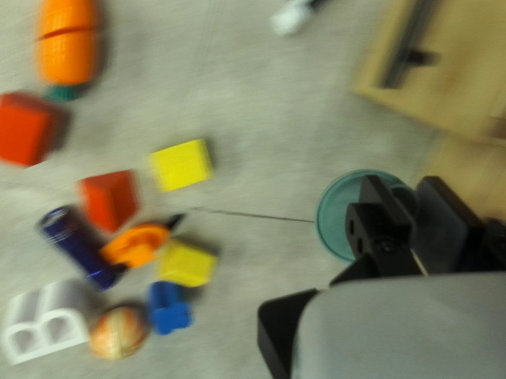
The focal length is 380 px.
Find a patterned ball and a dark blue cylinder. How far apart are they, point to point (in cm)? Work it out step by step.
Patterned ball: pixel (119, 332), depth ~ 36.1 cm
Dark blue cylinder: pixel (77, 246), depth ~ 32.1 cm
Gap across the image ~ 9.2 cm
Depth gap = 36.1 - 32.1 = 4.0 cm
Straight-line distance = sqrt(gap across the image**2 + depth gap**2) = sqrt(9.2**2 + 4.0**2) = 10.0 cm
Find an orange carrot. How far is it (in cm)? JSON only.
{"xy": [68, 42], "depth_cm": 24.0}
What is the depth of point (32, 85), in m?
0.275
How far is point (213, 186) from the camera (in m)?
0.362
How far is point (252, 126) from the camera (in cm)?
34.5
